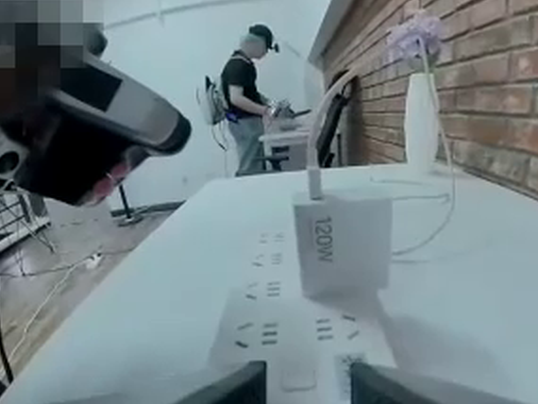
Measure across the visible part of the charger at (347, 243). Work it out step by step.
Physical size ≈ 5.5 cm
Edges: (298, 248), (390, 239)
Apparent size = √((390 − 298)² + (248 − 239)²) = 92 px
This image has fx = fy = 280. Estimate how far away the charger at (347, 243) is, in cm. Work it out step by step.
Distance = focal length × physical size ÷ apparent size = 280 × 5.5 ÷ 92 = 16.7 cm
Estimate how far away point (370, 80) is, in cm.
119.7
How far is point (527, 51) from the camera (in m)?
0.352
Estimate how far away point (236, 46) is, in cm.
247.7
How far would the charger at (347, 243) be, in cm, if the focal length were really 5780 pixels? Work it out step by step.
Distance = focal length × physical size ÷ apparent size = 5780 × 5.5 ÷ 92 = 345.5 cm
